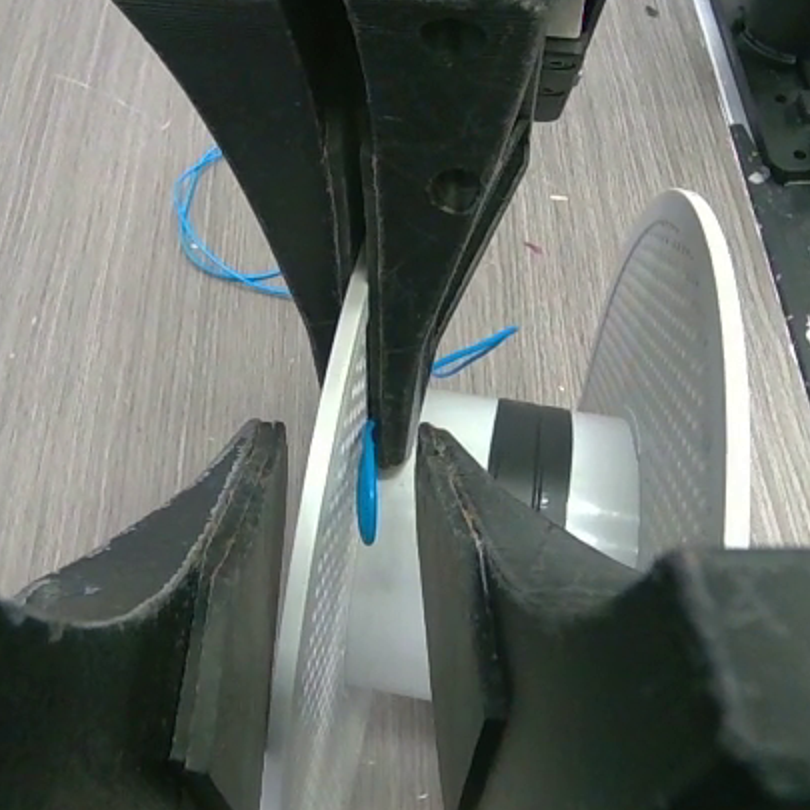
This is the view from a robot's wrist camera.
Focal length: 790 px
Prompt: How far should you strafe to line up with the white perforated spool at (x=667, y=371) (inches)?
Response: Around 2.6 in right.

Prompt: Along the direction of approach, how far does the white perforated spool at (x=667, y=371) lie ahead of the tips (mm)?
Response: 20 mm or so.

